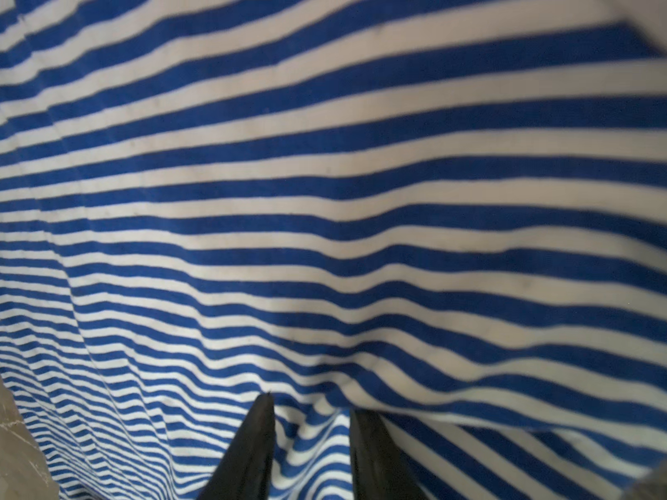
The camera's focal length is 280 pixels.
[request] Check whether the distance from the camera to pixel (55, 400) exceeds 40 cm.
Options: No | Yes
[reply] No
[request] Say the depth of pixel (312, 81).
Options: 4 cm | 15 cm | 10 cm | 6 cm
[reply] 6 cm
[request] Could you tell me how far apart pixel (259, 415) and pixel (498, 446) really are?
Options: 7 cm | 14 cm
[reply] 7 cm
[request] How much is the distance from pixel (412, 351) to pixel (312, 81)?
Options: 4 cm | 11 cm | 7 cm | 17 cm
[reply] 7 cm
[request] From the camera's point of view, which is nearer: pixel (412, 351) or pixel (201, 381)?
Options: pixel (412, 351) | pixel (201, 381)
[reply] pixel (412, 351)
